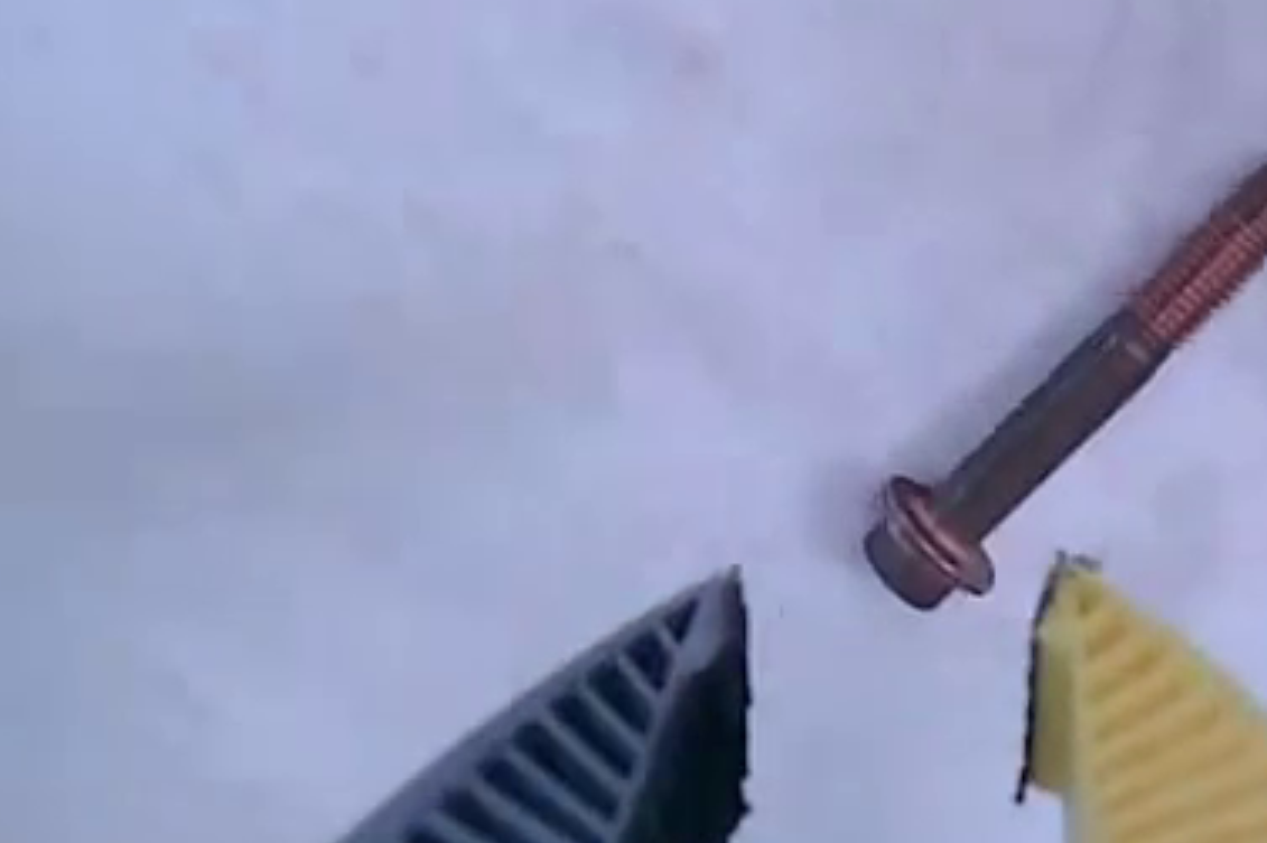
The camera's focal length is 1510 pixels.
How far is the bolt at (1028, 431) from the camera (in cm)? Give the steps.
Actual size ≈ 7.7 cm
Edges: (890, 590), (1258, 167)
Size in pixels = √((1258 - 890)² + (590 - 167)²) = 561 px
Distance = focal length × actual size / size in pixels = 1510 × 7.7 / 561 = 20.7 cm
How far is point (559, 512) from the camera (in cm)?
21.7
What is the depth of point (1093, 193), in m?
0.19
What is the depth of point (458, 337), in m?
0.20
